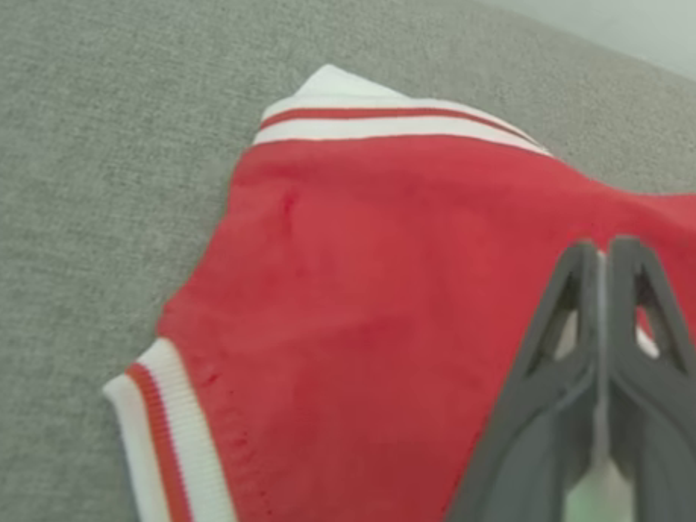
Which one is more in the foreground, the spot at pixel x=18, y=61 or the spot at pixel x=205, y=35?
the spot at pixel x=18, y=61
Based on this photo, what's the distance between the spot at pixel x=205, y=35 and the spot at pixel x=373, y=445 (centimetres)? No need to be exact. Say it as you would aloud.
fifteen centimetres
Work out how far the spot at pixel x=305, y=448 is from the camera's viewpoint. I need it in centimetres. No need to be exact. Say it as you would aloud.
sixteen centimetres
checking depth order, the spot at pixel x=373, y=445 or the spot at pixel x=564, y=88 nearer the camera?
the spot at pixel x=373, y=445
Let me know the depth of the spot at pixel x=410, y=340. I need it in centimetres. No need to be exact. Say it as you would aloud.
eighteen centimetres
Along the viewing direction, how far away is the spot at pixel x=297, y=245 (centimetres)? No need to be exact. Say it as you would aloud.
nineteen centimetres
If you measured straight from the spot at pixel x=305, y=448 to the spot at pixel x=18, y=61 with a ruler, what would you get (centimetres)? No need to be exact. Say it as you would aloud.
thirteen centimetres
